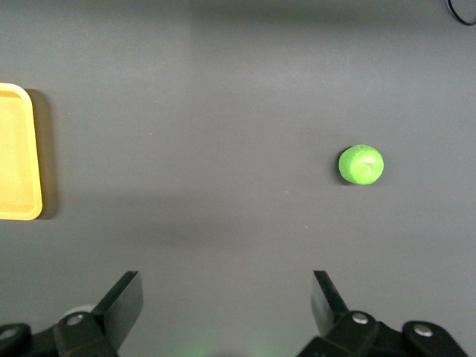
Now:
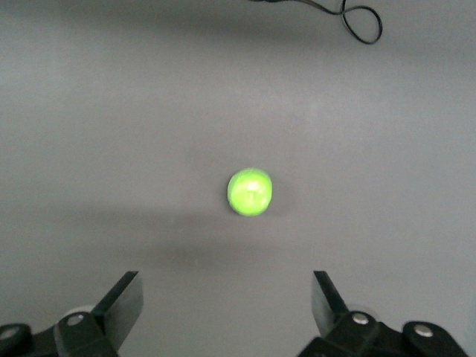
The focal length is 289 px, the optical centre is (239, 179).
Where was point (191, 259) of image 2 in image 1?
[303, 224]
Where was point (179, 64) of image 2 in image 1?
[296, 53]
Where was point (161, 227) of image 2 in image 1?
[277, 198]
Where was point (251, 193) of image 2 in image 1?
[370, 165]
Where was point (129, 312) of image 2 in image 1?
on the gripper
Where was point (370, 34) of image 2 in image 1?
[471, 15]
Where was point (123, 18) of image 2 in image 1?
[247, 14]
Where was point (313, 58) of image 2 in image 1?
[417, 42]
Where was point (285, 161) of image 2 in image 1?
[387, 136]
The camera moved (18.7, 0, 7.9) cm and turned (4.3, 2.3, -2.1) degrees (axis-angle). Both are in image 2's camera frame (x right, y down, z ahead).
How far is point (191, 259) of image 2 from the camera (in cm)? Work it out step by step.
In image 1: (303, 224)
Lens distortion: small
With the camera's turn undone = (303, 224) rotated by (-4.3, -2.3, 2.1) degrees = (290, 248)
Parallax in x = 290 - 191 = 99 px
Pixels from centre = 290 - 239 = 51 px
Depth = (focal length * move right - pixels from centre * move ahead) / parallax = (289 * 18.7 - 51 * 7.9) / 99 = (5404.3 - 402.9) / 99 = 5001.4 / 99 = 50.5 cm
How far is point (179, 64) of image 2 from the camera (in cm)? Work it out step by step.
In image 1: (296, 53)
Lens distortion: small
With the camera's turn undone = (296, 53) rotated by (-4.3, -2.3, 2.1) degrees = (287, 81)
Parallax in x = 287 - 179 = 108 px
Pixels from centre = 287 - 239 = 48 px
Depth = (focal length * move right - pixels from centre * move ahead) / parallax = (289 * 18.7 - 48 * 7.9) / 108 = (5404.3 - 379.2) / 108 = 5025.1 / 108 = 46.5 cm
